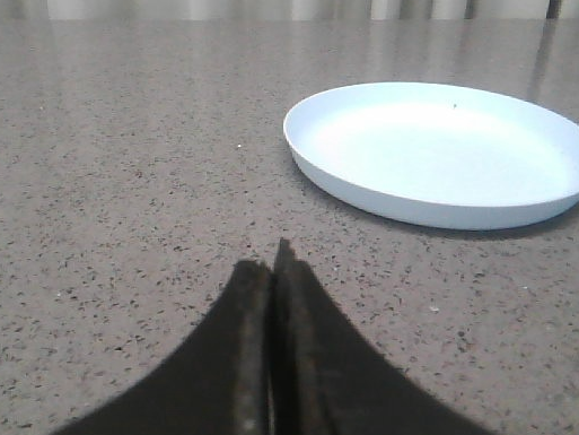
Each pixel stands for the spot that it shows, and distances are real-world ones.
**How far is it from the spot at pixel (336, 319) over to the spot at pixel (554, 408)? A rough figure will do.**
13 centimetres

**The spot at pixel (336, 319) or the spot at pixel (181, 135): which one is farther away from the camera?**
the spot at pixel (181, 135)

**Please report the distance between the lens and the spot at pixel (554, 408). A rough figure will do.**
19 centimetres

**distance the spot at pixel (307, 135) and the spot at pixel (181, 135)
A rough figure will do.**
9 centimetres

